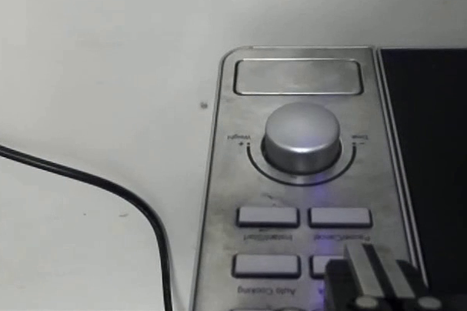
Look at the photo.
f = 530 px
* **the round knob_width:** 31 millimetres
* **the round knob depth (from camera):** 209 millimetres
